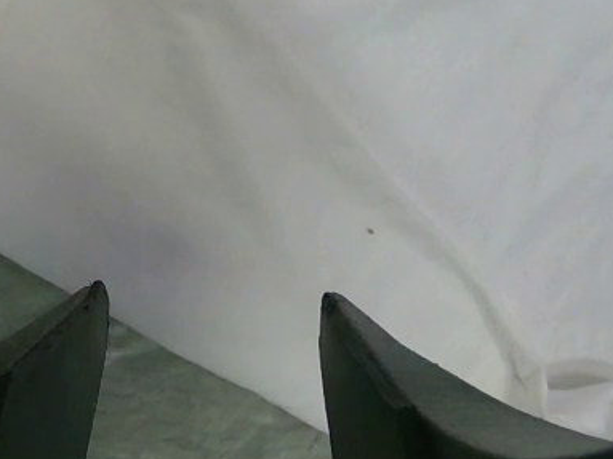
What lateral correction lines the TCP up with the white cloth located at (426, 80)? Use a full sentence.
The TCP must translate sideways to align with the white cloth located at (426, 80), by 0.089 m to the right.

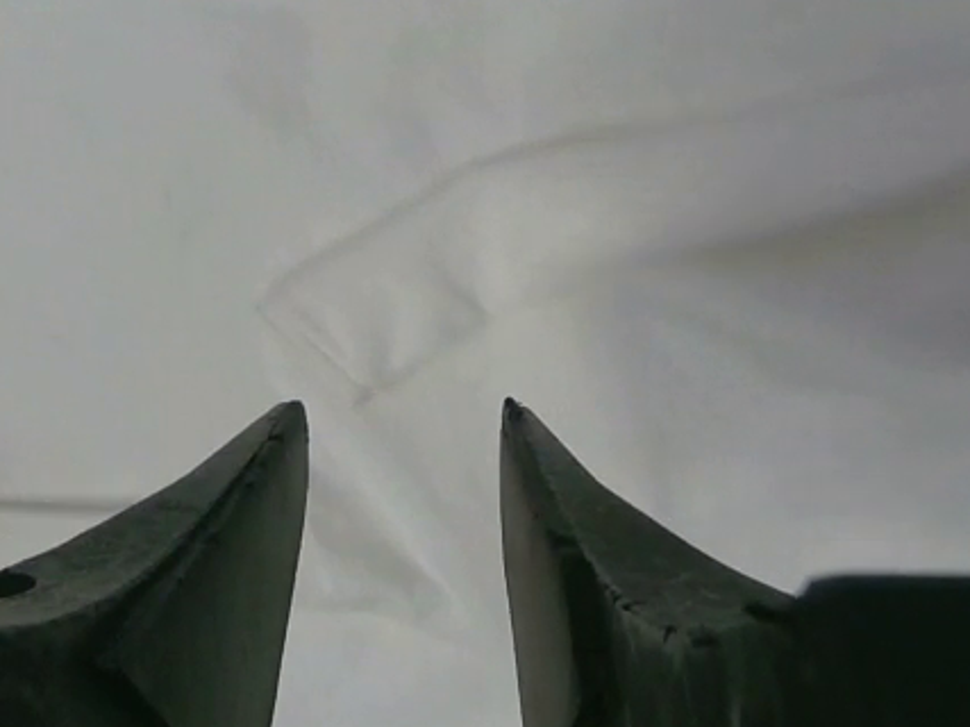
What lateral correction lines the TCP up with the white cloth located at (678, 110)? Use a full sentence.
The TCP must translate sideways to align with the white cloth located at (678, 110), by 0.057 m to the right.

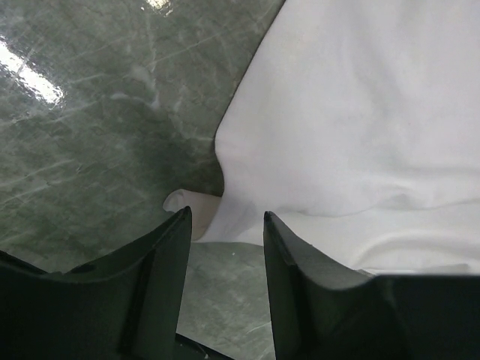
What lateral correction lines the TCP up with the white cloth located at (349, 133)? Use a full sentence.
The TCP must translate sideways to align with the white cloth located at (349, 133), by 0.087 m to the right.

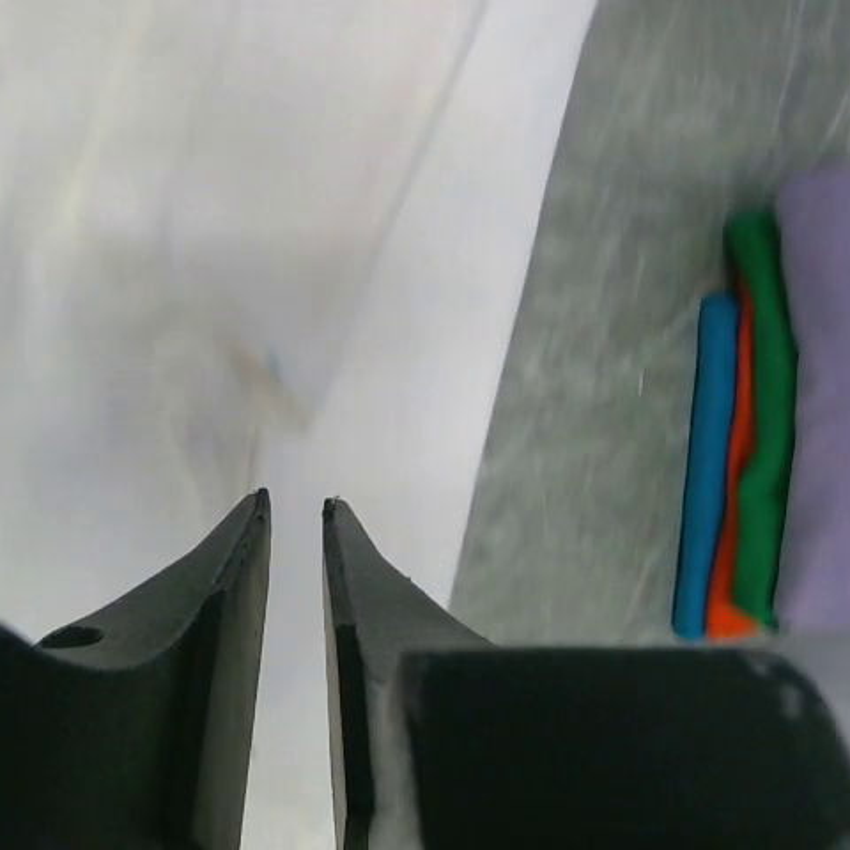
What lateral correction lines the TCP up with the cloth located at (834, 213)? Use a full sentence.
The TCP must translate sideways to align with the cloth located at (834, 213), by 0.250 m to the right.

